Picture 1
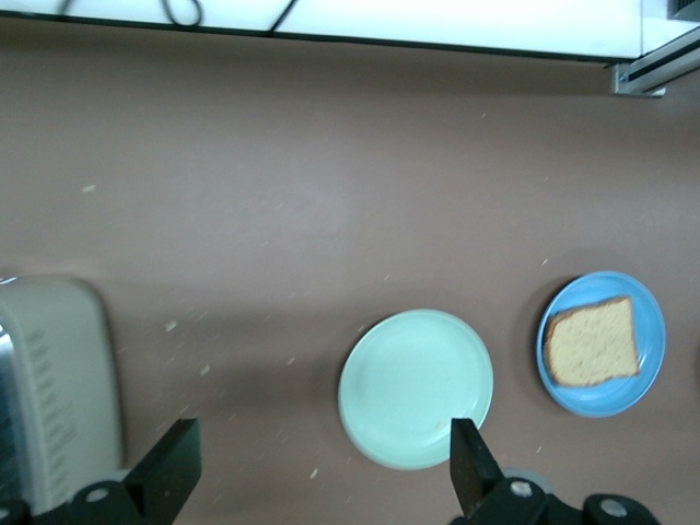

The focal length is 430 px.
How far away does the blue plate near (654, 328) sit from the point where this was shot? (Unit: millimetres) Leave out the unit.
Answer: 598
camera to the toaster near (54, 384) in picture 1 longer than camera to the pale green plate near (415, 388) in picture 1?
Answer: no
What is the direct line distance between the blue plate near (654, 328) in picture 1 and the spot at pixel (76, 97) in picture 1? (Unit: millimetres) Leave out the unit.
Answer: 798
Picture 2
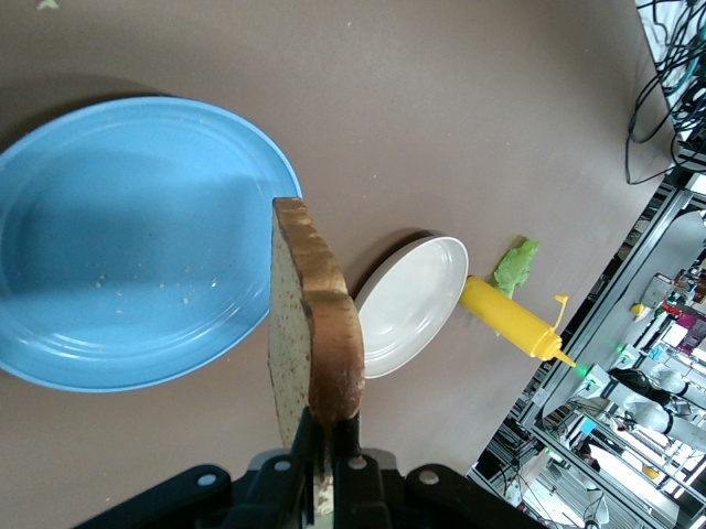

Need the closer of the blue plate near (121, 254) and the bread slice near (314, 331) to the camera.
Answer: bread slice
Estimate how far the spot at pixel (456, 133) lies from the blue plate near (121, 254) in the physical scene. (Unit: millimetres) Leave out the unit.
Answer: 325
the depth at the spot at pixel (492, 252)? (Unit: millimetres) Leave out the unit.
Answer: 648
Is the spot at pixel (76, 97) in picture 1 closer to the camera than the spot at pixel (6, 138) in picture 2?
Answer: no
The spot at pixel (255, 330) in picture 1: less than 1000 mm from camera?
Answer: yes
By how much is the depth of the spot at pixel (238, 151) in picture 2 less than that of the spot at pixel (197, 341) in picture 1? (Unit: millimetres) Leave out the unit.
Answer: 223
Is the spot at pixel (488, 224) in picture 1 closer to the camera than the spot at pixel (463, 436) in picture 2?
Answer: yes
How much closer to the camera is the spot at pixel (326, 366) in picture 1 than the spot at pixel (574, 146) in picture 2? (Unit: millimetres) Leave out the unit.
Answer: 115
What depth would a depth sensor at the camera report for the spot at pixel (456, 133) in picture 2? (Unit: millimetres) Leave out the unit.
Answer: 432
